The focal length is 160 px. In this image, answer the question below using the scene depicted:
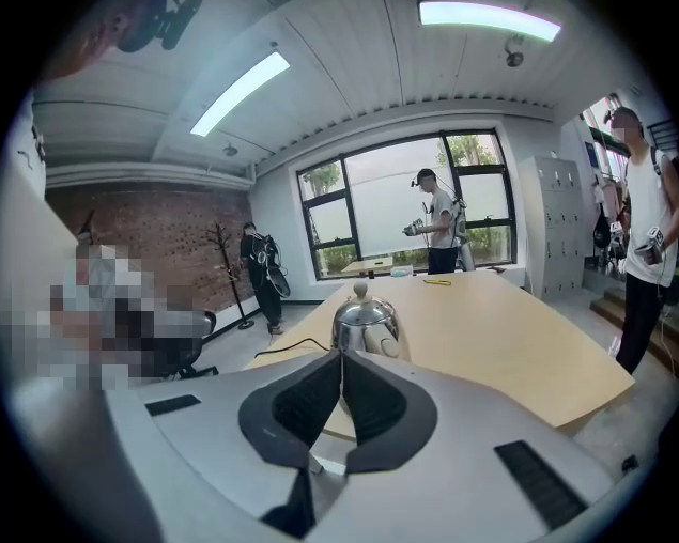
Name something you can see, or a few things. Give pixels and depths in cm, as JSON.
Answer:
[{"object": "kettle", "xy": [365, 322], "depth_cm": 22.0}]

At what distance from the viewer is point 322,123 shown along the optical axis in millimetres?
1861

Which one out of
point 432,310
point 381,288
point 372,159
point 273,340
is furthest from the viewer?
point 372,159

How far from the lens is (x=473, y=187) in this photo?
1.82 meters

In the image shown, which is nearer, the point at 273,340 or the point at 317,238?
the point at 273,340

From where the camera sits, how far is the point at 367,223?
2.60 m

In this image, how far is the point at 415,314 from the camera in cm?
57.1

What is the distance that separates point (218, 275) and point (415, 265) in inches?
127.73

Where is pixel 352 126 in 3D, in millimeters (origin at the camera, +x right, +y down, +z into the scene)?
(180, -2108, 1866)

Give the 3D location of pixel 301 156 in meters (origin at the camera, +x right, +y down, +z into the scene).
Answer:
(-0.660, -1.955, 2.361)

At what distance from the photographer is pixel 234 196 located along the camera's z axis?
2.62 metres

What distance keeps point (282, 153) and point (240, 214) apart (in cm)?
138.9

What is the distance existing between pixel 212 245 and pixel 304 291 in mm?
1834

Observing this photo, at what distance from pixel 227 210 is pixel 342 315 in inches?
128.00

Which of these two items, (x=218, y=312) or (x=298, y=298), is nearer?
(x=218, y=312)

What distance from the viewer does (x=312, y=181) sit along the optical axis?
2.70 m

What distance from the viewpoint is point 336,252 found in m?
2.91

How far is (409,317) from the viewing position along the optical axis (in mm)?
560
